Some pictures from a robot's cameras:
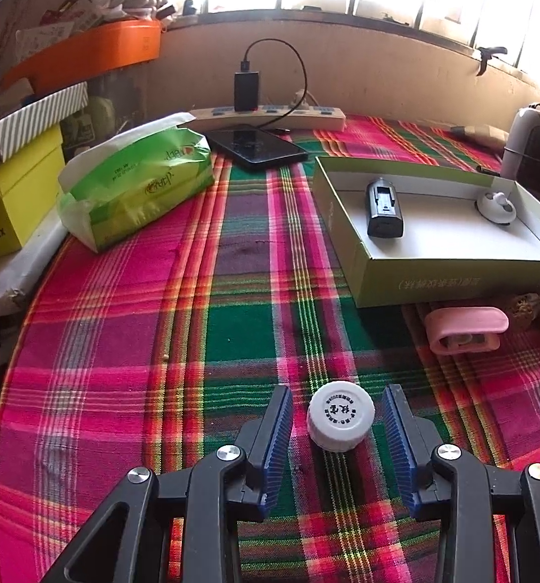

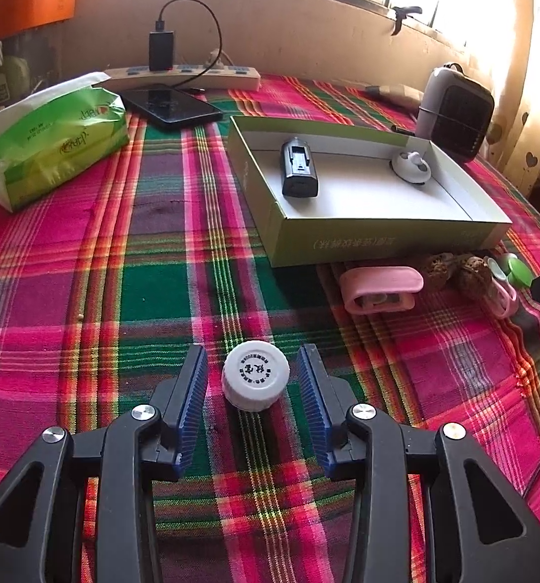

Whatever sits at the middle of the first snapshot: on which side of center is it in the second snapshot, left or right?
left

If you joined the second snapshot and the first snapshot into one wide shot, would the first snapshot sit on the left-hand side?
yes

